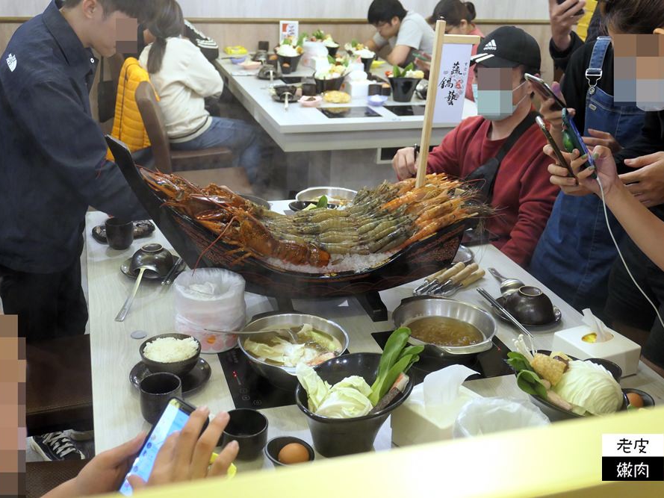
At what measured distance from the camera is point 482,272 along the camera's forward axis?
202cm

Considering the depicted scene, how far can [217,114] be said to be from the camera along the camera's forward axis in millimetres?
4579

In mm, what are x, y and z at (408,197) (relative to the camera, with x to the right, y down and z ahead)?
(213, -144, 1847)

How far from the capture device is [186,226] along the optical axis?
5.34 feet

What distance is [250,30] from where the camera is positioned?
615 centimetres

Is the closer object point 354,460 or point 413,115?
point 354,460

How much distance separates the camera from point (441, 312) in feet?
5.81

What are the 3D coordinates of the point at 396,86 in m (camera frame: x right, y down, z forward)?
(0.40, -1.00, 4.08)

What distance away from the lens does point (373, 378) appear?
1355 millimetres

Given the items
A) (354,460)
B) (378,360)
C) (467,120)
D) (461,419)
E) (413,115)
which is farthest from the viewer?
(413,115)

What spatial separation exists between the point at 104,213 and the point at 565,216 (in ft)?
5.33

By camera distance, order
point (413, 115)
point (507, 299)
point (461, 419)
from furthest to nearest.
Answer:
1. point (413, 115)
2. point (507, 299)
3. point (461, 419)

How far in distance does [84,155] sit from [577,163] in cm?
142

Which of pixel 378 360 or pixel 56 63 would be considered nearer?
pixel 378 360

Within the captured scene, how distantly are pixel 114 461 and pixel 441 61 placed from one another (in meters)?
1.29

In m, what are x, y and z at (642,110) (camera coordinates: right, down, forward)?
(0.97, -0.43, 2.08)

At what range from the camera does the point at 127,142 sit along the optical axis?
339cm

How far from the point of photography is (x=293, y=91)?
404 cm

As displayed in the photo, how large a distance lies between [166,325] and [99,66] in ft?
12.8

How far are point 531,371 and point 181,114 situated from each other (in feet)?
9.35

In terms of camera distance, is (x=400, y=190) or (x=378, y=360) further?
(x=400, y=190)

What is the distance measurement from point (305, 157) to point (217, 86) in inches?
38.5

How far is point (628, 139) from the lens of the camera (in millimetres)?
2162
